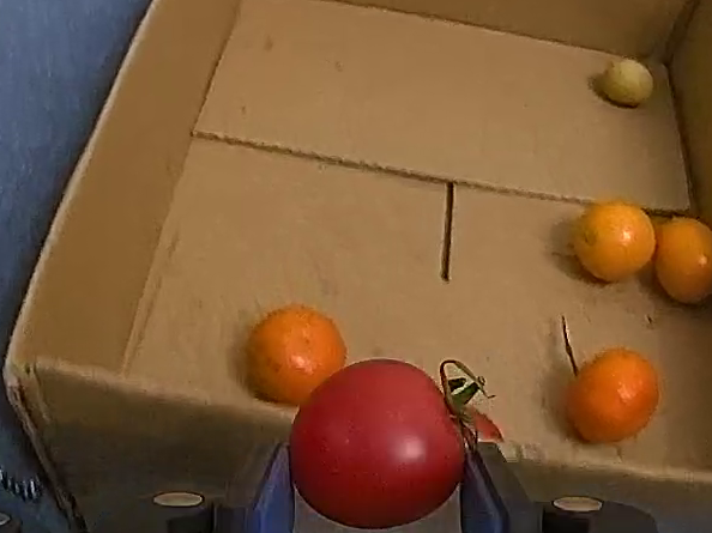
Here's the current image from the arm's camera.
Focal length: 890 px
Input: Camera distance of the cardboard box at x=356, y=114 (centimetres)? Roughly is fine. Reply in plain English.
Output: 47 centimeters, roughly.
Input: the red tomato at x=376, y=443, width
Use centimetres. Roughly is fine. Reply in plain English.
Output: It measures about 3 centimeters.
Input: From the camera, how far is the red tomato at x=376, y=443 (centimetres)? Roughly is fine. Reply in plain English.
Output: Roughly 14 centimeters from the viewpoint.
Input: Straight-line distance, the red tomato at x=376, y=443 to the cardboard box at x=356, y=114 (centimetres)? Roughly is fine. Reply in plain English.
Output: I get 35 centimeters.
